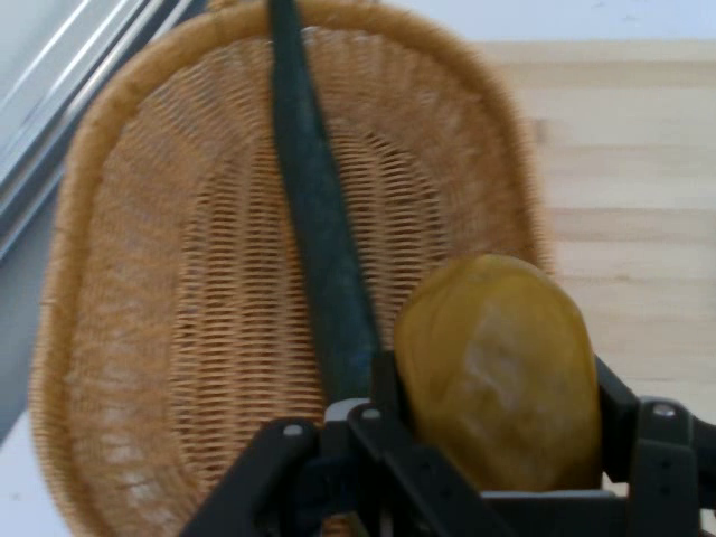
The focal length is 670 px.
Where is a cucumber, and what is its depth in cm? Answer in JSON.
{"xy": [319, 224], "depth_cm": 37.5}
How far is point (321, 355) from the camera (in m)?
0.363
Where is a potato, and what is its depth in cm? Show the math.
Pixel: (498, 369)
Edges: (403, 382), (594, 366)
Size in pixels = √((594 − 403)² + (382 − 366)²) = 192 px
Physical size ≈ 4.3 cm
Depth = focal length × physical size / size in pixels = 670 × 4.3 / 192 = 15.0 cm
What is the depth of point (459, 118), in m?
0.426
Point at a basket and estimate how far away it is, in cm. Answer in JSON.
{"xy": [145, 335], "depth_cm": 38.8}
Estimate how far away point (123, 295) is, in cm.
38.6
